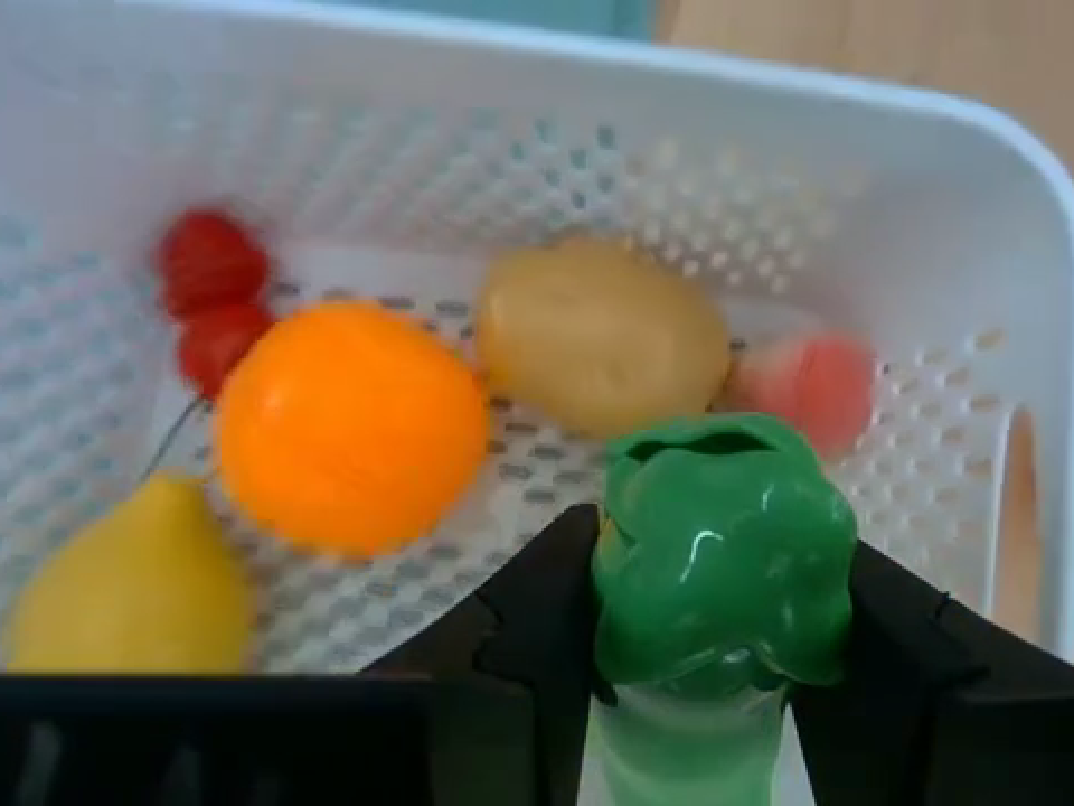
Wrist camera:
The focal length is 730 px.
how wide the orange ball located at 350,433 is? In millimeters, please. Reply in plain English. 47 mm or so.
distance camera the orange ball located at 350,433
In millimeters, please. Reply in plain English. Its depth is about 132 mm.
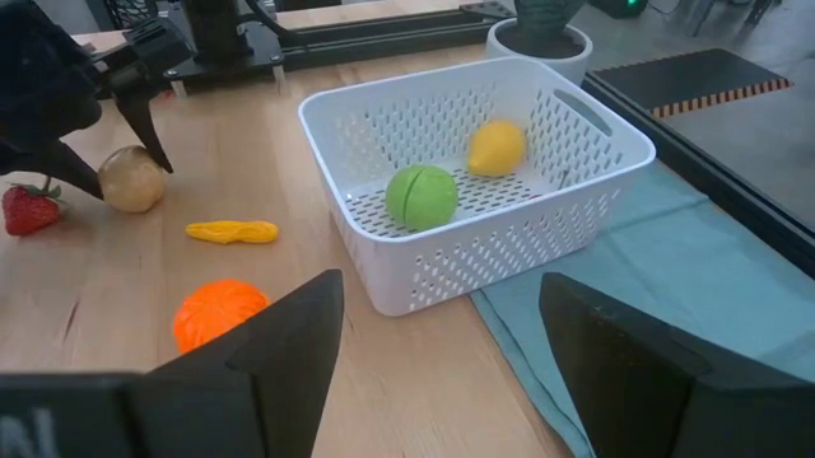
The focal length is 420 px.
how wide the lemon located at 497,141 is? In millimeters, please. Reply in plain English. 43 mm or so.
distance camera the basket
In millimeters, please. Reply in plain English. Its depth is about 323 mm.
